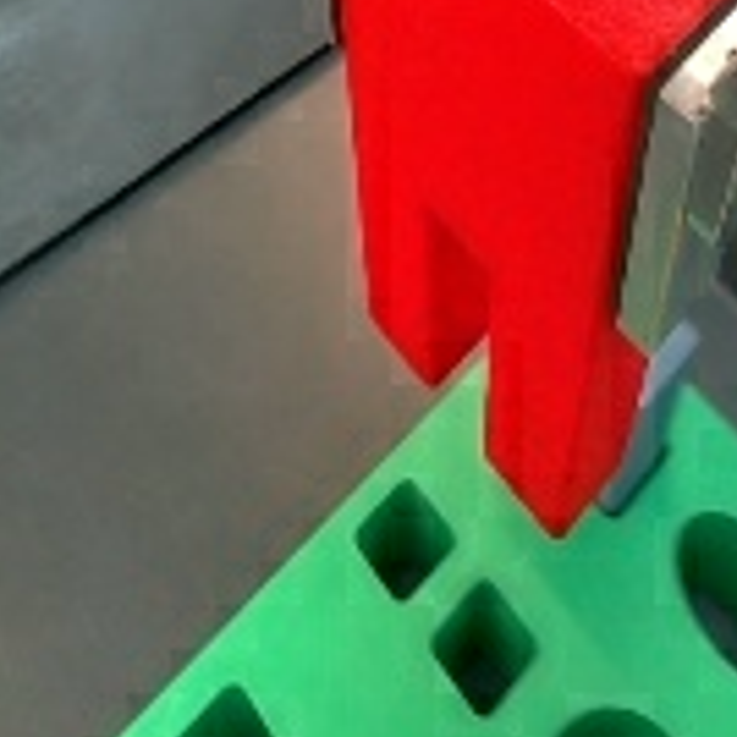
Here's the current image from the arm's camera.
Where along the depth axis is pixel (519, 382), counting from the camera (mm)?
approximately 167 mm
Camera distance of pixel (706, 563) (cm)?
approximately 31.3 cm
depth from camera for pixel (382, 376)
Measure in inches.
approximately 15.2 in
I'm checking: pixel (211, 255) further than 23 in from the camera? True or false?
false
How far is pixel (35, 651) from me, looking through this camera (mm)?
approximately 346 mm
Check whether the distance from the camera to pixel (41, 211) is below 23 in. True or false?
true
